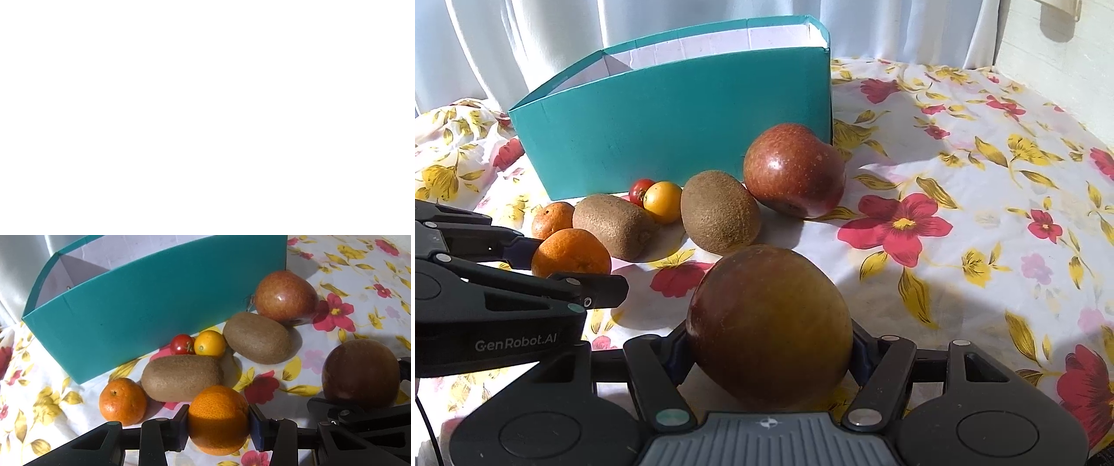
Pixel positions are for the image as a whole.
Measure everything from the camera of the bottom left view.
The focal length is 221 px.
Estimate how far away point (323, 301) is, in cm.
26.7
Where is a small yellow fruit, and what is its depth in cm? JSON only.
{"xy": [210, 343], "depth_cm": 20.6}
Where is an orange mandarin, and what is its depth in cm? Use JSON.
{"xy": [218, 418], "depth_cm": 11.5}
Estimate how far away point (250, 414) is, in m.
0.124
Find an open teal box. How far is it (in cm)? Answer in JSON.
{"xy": [147, 304], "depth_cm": 19.2}
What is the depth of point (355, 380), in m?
0.130
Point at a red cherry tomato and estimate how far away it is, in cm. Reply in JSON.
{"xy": [183, 344], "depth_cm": 21.3}
